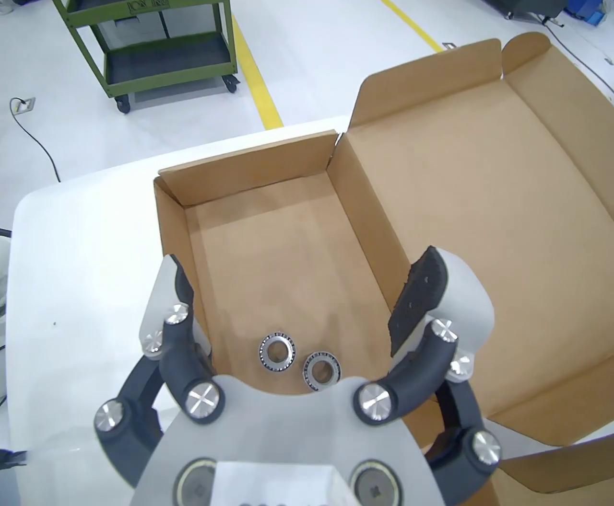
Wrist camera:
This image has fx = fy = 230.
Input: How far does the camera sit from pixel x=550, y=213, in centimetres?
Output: approximately 20.0 cm
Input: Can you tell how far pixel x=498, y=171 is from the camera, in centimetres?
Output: approximately 22.0 cm
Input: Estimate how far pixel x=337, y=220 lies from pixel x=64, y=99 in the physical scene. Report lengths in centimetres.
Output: approximately 173.3 cm
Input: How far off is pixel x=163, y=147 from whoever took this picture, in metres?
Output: approximately 1.047 m
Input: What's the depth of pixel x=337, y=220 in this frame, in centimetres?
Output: approximately 29.3 cm
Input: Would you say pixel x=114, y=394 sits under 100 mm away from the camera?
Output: no
